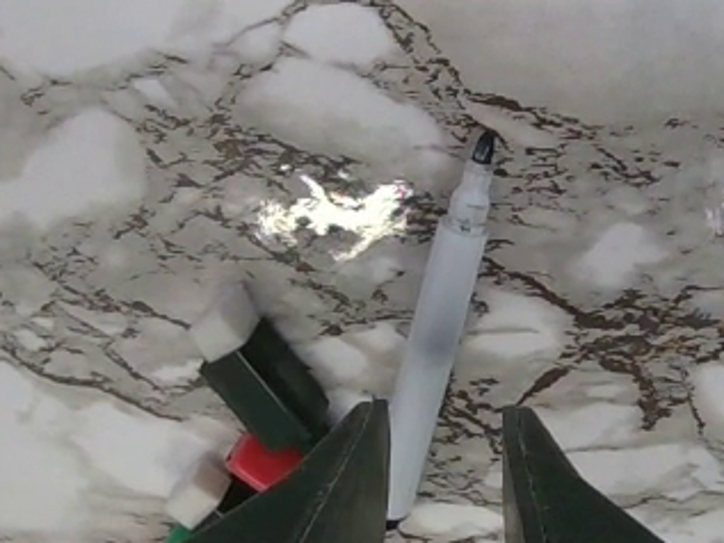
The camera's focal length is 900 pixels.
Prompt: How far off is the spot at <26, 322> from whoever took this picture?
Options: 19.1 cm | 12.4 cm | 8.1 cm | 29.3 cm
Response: 19.1 cm

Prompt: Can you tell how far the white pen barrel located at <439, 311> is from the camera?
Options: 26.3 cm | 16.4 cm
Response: 16.4 cm

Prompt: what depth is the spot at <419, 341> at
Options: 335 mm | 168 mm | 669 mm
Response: 168 mm

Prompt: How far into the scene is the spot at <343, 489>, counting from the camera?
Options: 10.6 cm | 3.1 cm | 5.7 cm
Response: 10.6 cm

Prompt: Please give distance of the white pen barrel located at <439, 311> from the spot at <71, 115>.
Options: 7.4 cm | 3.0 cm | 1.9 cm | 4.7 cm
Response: 7.4 cm

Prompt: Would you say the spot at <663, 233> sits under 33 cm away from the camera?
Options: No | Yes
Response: Yes

